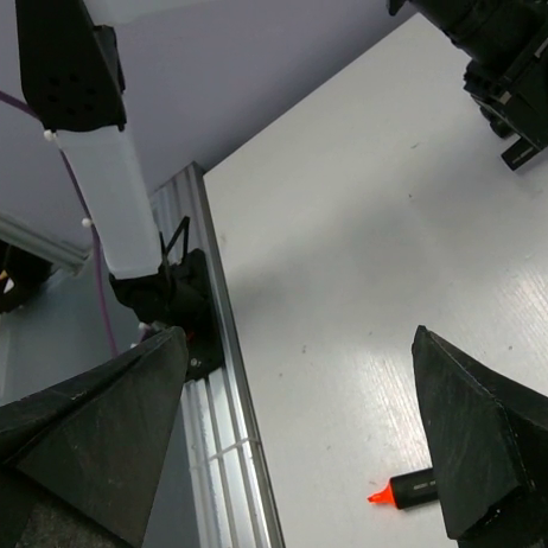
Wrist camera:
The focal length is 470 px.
Operator: How much farther forward along the tool axis is the orange cap at <382, 497> than the fingertips? No need to be exact.
Robot: Roughly 39 millimetres.
Operator: Lateral offset, tool tip to the orange cap at <382, 497>? No need to be exact.
Robot: Close to 67 millimetres to the right.
